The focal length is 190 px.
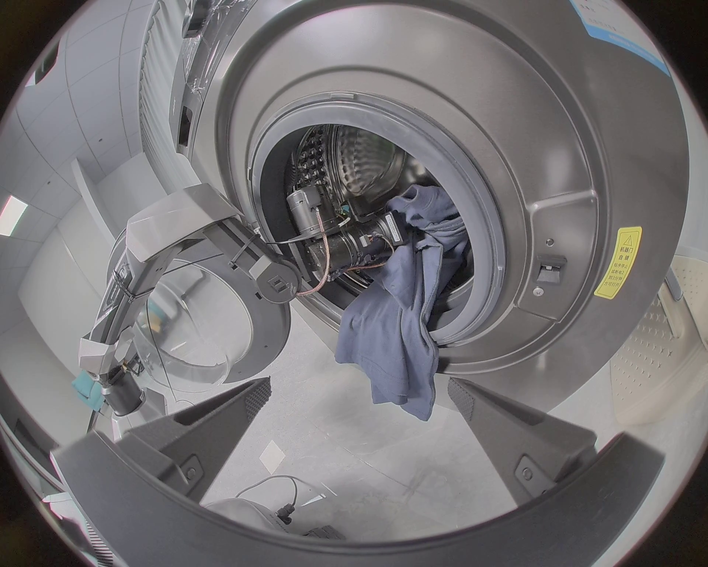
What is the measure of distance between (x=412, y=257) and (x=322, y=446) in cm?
58.6

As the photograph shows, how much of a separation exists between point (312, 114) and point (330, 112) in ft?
0.054

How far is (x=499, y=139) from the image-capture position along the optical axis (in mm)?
67

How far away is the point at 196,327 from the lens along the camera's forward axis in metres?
0.343

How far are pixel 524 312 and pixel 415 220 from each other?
0.153 m

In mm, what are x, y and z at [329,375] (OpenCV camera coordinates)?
(-94, 334, 650)

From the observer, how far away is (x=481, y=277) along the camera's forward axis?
12.8cm

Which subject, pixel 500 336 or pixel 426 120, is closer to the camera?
pixel 426 120

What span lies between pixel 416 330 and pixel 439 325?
1.19 inches

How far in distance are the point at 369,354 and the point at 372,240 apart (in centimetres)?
18.3

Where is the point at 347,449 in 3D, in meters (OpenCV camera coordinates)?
(-0.022, 0.463, 0.429)

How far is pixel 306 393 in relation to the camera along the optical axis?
2.044ft

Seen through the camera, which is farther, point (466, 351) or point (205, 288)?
point (205, 288)

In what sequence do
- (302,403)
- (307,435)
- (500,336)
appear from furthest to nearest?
(302,403), (307,435), (500,336)

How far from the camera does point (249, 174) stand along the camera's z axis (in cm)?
19.5

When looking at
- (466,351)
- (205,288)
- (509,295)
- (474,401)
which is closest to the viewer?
(474,401)

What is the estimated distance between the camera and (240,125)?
14.8 centimetres

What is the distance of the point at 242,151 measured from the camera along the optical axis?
0.180 meters

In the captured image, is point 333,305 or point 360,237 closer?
point 360,237

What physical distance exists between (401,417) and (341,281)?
0.406 metres

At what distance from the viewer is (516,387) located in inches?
7.22

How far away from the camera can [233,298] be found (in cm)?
33.7

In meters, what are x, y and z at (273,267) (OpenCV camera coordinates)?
(-0.093, -0.017, 0.209)
